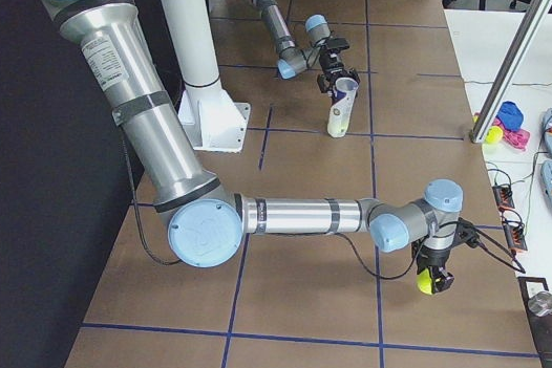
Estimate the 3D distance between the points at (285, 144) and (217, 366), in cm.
82.2
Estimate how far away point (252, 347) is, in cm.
100.5
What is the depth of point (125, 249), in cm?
117.2
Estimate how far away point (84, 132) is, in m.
1.11
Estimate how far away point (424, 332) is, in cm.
102.8
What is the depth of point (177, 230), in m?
0.60
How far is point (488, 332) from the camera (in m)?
1.03
